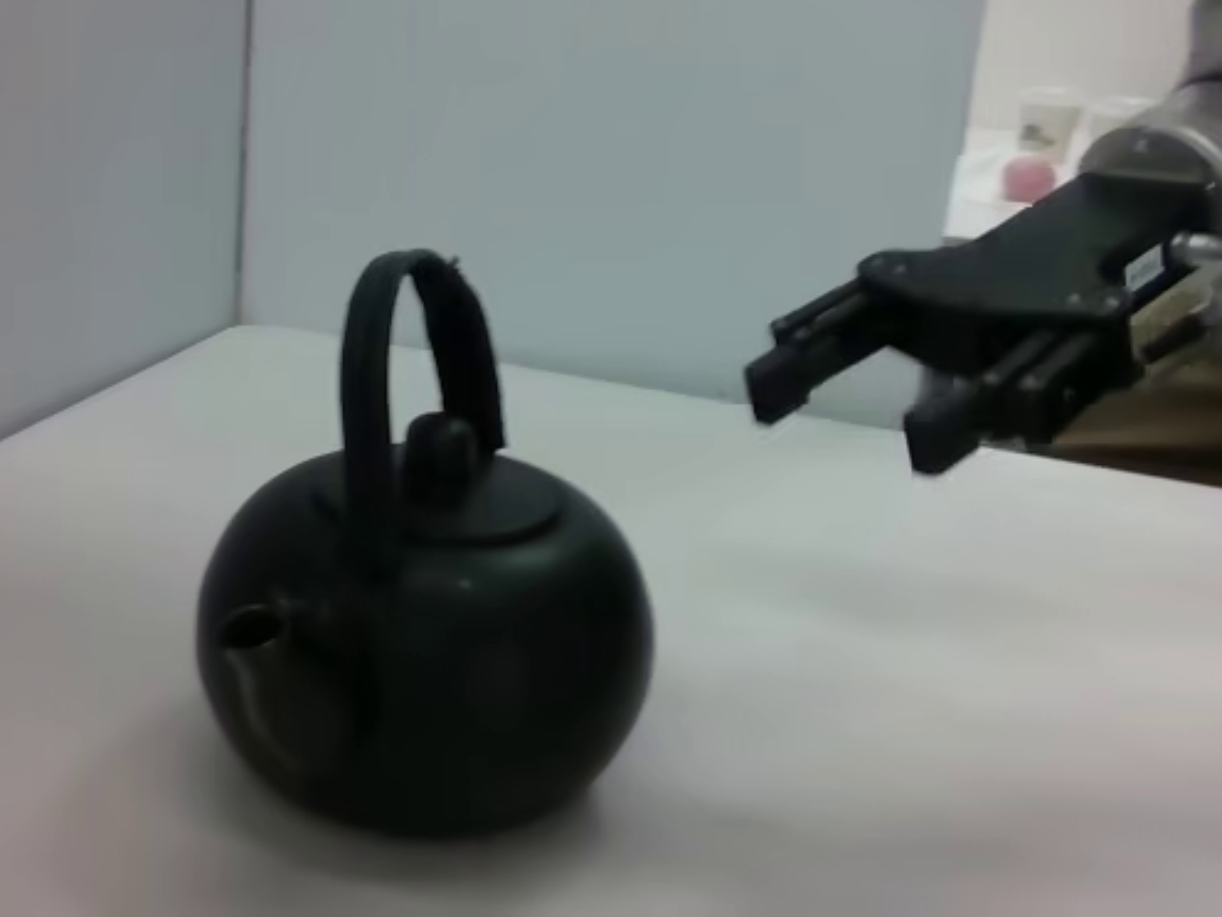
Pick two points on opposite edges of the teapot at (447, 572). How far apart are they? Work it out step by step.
Real size ≈ 12.2 cm
Edge pixels: (273, 479), (649, 680)
Size in the image = sqrt((649 - 273)^2 + (680 - 479)^2) = 426 px
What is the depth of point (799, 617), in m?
0.572
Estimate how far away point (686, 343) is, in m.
0.839
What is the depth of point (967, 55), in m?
0.762
